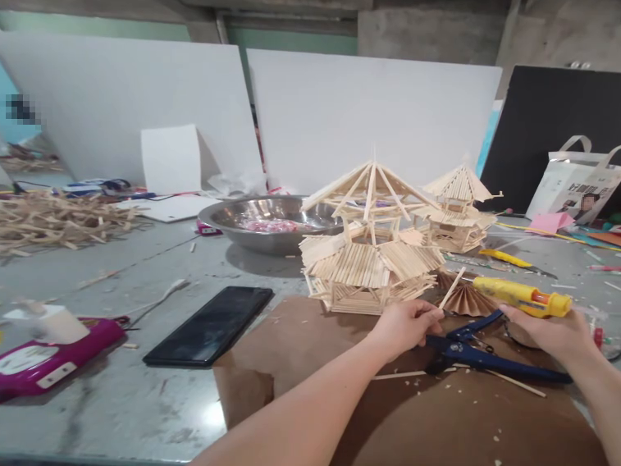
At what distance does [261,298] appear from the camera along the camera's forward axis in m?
0.452

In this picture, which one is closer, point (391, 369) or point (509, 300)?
point (509, 300)

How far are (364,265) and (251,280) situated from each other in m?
0.249

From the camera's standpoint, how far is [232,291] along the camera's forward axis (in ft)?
1.570

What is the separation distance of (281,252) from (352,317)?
0.273m

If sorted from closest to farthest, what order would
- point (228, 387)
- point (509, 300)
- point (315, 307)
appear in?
1. point (509, 300)
2. point (228, 387)
3. point (315, 307)

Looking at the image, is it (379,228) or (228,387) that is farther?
(379,228)

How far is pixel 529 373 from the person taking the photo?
222 mm

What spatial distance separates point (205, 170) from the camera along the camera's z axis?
115.7 centimetres

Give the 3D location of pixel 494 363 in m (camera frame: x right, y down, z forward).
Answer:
(0.205, 0.203, 0.239)

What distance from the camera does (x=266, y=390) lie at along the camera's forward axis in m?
0.283

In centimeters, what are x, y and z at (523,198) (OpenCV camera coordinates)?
(77.8, -18.8, 80.5)

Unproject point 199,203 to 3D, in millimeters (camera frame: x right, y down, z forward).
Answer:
(-329, -121, 1017)

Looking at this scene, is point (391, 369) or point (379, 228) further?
point (379, 228)

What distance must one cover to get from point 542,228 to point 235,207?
85.8cm

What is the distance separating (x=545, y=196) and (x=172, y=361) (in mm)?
1078

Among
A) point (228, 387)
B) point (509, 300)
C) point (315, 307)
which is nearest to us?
point (509, 300)

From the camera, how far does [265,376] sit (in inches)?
11.74

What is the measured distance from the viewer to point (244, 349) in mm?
350

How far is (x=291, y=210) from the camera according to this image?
0.703 m

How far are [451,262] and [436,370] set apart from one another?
0.325 m

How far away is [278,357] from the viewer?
0.329 metres

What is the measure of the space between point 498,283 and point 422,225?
423 millimetres
